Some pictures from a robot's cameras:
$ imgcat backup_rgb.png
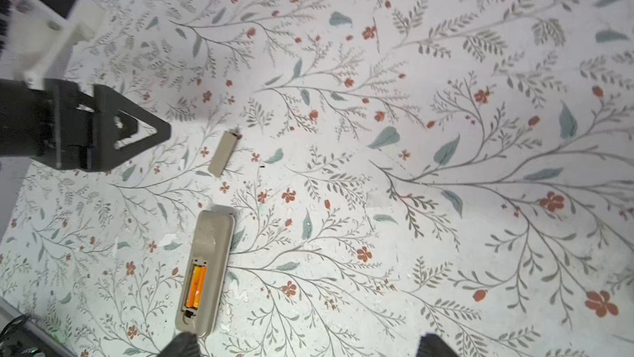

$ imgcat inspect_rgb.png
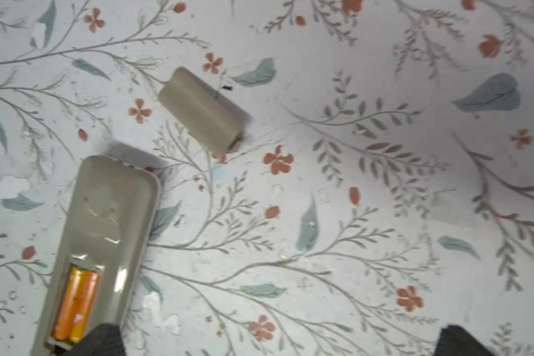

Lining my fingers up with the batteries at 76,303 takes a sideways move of 11.9 centimetres left.
